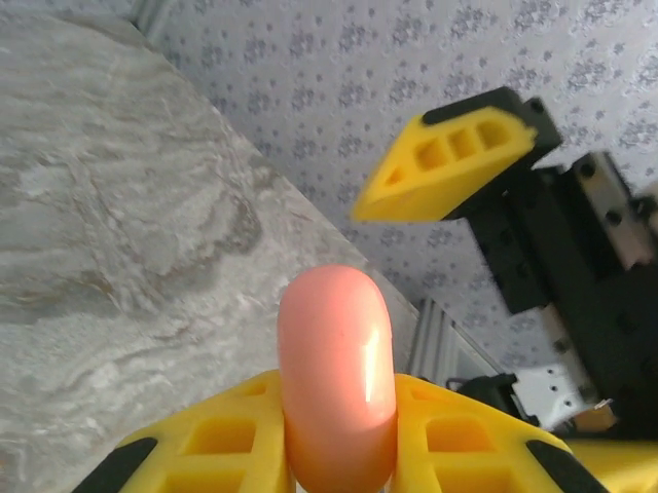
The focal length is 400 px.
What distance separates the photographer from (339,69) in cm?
66.6

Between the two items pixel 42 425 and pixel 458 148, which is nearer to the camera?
pixel 458 148

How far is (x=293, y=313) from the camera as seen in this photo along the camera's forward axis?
0.066 metres

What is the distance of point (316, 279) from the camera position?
0.069m

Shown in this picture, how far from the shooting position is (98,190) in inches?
16.72

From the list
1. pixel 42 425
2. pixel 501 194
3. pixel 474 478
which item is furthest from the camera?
pixel 42 425

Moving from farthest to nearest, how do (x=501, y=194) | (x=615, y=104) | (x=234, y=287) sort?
(x=615, y=104) > (x=234, y=287) > (x=501, y=194)

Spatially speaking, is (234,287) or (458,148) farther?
(234,287)

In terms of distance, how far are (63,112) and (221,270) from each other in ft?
0.833

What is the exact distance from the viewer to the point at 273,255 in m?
0.555

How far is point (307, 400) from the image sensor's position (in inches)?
2.41

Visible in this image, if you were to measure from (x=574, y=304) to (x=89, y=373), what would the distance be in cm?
33.8

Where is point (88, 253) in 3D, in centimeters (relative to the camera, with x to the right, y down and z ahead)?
(-22.4, 0.6, 37.6)

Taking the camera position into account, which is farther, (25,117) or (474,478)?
(25,117)

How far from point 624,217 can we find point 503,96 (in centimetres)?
5.3

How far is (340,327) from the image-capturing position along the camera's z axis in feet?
0.207

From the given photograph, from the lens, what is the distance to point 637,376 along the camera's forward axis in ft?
0.379

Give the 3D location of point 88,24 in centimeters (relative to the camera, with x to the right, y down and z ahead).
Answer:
(-34.9, -32.7, 58.5)

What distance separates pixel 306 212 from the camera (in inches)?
26.76

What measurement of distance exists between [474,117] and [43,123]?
1.544 feet

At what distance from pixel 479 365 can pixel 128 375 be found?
0.600 m

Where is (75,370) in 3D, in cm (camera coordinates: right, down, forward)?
(-19.6, 9.7, 31.2)

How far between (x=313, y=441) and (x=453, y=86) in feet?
2.142
